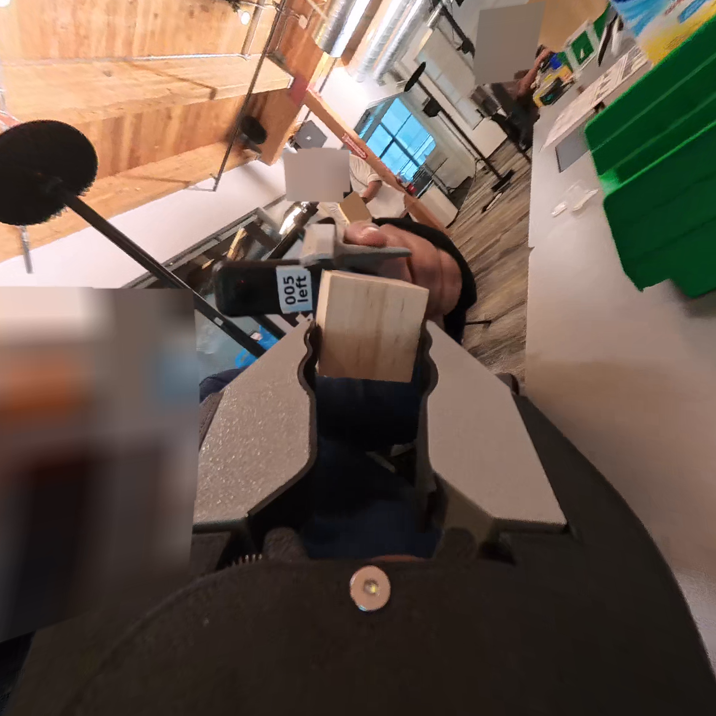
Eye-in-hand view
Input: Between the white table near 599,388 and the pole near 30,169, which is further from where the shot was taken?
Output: the pole
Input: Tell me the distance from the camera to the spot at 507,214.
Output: 3.64 meters
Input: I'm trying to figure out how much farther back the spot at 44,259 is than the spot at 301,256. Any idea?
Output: 3.04 meters
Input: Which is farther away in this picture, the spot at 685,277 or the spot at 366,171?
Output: the spot at 366,171
